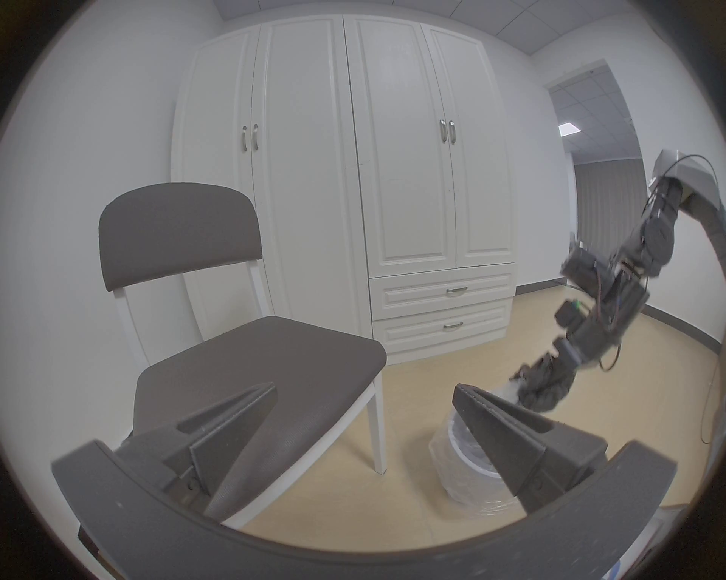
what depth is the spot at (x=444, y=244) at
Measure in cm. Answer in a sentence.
It's about 78.5 cm away.
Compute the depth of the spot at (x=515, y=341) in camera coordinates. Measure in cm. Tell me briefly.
Roughly 93.5 cm from the viewpoint.
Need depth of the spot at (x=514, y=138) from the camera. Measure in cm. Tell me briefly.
About 115.2 cm.
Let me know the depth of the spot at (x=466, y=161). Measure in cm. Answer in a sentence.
The camera is 69.5 cm from the spot at (x=466, y=161).
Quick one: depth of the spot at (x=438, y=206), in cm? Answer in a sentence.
Its depth is about 73.8 cm.
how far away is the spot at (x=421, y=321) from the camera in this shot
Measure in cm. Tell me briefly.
Maybe 86.8 cm.
